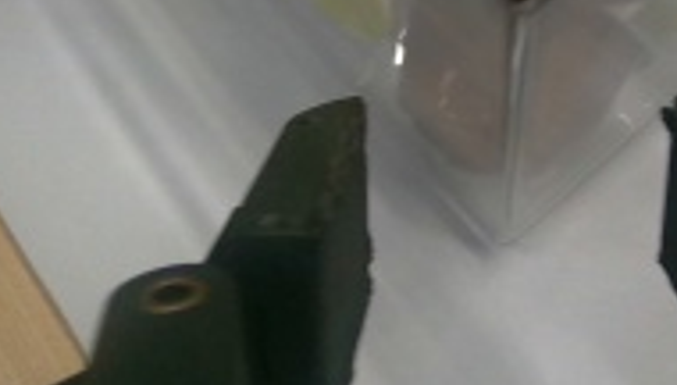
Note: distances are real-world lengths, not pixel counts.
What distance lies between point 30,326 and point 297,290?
0.494 feet

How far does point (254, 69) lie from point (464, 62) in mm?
104

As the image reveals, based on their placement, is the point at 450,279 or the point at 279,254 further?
the point at 450,279

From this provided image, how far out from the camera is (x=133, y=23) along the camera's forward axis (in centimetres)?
22.0

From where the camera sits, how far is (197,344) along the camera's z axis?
0.067m

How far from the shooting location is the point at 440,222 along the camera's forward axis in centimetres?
18.3

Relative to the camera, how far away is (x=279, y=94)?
20.4 cm

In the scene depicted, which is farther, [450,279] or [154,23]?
[154,23]

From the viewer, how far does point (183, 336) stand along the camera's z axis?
0.068 metres

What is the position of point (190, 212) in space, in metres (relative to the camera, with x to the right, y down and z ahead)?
(-0.035, 0.004, 0.196)

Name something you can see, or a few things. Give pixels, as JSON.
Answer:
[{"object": "clear box", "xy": [536, 8]}]

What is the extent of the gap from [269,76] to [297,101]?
0.011 metres

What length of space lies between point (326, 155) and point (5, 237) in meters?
0.155

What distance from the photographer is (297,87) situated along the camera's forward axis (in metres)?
0.204

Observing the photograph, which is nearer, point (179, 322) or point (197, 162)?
point (179, 322)

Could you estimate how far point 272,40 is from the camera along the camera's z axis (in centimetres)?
21.0

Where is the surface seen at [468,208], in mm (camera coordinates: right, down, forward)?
(30, 4, 176)

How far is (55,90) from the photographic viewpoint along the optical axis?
0.709 feet
